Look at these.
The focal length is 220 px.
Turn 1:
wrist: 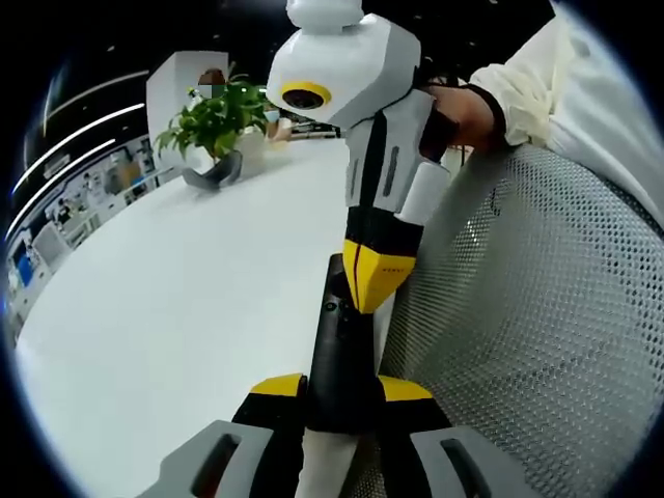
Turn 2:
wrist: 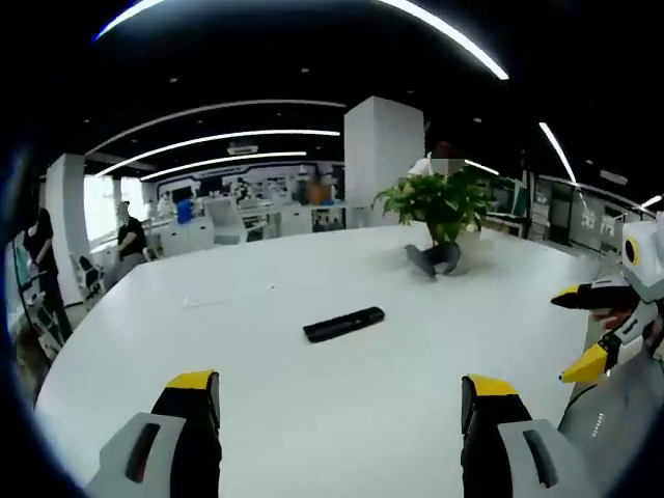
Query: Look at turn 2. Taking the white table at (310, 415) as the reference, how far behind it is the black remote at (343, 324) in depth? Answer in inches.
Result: 6.4 in
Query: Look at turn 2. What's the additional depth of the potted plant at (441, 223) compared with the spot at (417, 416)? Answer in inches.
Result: 16.3 in
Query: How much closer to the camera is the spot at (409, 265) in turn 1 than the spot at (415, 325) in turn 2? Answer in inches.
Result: 10.3 in
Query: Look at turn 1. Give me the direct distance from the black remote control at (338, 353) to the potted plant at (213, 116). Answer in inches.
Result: 25.3 in
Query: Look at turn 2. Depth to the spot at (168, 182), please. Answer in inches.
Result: 153.0 in
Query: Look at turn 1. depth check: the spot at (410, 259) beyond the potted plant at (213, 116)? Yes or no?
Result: no
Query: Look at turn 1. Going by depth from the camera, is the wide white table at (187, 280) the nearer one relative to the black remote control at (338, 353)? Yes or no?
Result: no
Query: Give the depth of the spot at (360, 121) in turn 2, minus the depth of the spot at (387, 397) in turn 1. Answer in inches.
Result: 109.0 in
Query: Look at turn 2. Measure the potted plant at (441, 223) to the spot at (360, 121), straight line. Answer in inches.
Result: 120.3 in
